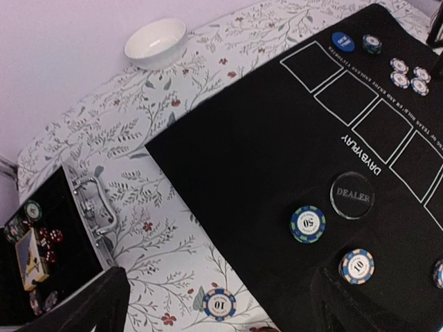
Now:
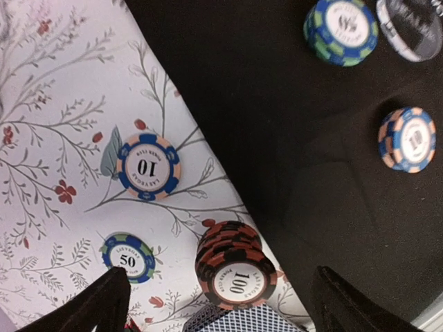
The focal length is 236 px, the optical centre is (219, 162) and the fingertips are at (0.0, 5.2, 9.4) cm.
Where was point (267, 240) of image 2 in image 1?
out of view
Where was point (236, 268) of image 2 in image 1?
out of view
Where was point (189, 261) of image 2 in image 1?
out of view
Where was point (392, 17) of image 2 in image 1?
[337, 203]
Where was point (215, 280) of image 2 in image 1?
out of view
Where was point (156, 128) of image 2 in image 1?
[222, 286]
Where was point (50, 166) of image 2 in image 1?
[159, 305]
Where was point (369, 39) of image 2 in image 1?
[320, 226]
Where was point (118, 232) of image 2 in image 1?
out of view
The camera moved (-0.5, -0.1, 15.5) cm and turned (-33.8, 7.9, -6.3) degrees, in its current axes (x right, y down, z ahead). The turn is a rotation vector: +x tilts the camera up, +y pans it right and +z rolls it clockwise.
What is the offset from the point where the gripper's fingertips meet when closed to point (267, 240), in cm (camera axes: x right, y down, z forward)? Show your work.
In image 1: out of view, so can't triangulate
Depth ≈ 13.7 cm
Right of the camera ≈ 2.9 cm
Down from the camera ≈ 4.8 cm
Offset = (right, down, depth) − fingertips = (2.9, 4.8, 13.7) − (0.0, 5.2, 9.4) = (2.9, -0.4, 4.3) cm
If I closed now, would that point be between the fingertips? no
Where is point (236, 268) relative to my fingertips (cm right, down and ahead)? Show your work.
In image 1: out of view, so can't triangulate
Depth ≈ 10.7 cm
Right of the camera ≈ 0.8 cm
Down from the camera ≈ 5.2 cm
Offset = (right, down, depth) − fingertips = (0.8, 5.2, 10.7) − (0.0, 5.2, 9.4) = (0.8, 0.0, 1.3) cm
If I closed now, would that point be between the fingertips? maybe
